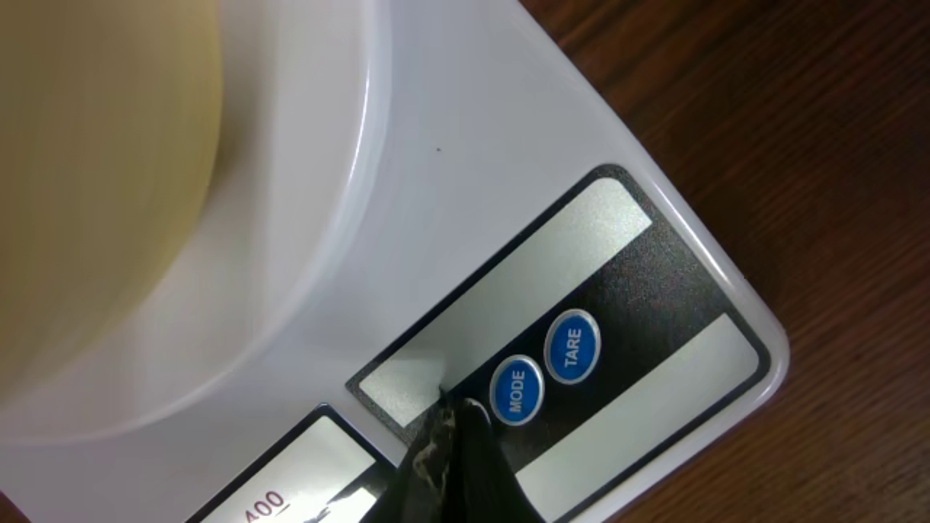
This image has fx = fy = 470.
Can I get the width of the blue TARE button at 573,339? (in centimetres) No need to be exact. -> It's about 1 centimetre across.
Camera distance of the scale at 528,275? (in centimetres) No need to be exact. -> 9 centimetres from the camera.
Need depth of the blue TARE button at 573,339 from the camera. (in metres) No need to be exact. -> Maybe 0.09 metres.
